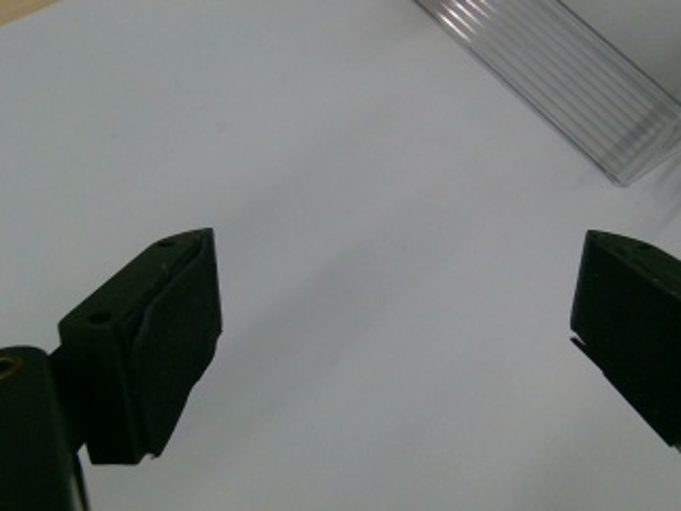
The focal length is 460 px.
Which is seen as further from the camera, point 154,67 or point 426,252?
point 154,67

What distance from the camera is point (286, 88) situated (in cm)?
31.4

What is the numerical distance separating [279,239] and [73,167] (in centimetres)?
12.8

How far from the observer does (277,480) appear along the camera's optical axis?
0.230m

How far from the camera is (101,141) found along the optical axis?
0.939 feet

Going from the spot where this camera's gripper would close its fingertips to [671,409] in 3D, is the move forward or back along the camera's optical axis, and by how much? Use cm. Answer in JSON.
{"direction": "back", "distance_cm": 3.9}

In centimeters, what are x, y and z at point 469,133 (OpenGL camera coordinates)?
(9.0, 8.5, -31.7)

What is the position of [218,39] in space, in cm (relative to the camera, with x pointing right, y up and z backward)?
(-8.4, 14.9, -32.2)

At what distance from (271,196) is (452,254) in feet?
0.382

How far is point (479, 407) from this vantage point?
0.252 metres

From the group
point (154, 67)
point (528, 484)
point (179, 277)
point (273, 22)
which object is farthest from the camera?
point (273, 22)

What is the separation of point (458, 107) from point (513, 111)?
0.042 m

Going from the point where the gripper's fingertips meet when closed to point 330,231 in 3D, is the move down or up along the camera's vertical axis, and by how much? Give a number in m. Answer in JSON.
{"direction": "up", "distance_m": 0.022}

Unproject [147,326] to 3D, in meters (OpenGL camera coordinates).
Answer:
(-0.029, -0.011, -0.073)

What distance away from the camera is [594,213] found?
0.304 m

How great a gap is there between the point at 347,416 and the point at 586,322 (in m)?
0.171

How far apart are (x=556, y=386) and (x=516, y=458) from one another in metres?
0.048

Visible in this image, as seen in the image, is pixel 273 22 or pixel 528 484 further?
pixel 273 22

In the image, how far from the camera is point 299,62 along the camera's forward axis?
0.323 m

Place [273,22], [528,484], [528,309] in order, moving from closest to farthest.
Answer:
[528,484] < [528,309] < [273,22]

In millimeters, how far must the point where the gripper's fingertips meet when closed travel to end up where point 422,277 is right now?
166

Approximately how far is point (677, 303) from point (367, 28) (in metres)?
0.323

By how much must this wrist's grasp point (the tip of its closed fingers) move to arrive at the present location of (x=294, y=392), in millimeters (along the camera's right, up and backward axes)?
(-40, -65, -133)

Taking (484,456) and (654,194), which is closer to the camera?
(484,456)

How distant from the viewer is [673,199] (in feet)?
1.035

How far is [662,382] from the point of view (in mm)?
75

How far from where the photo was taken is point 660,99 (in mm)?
252
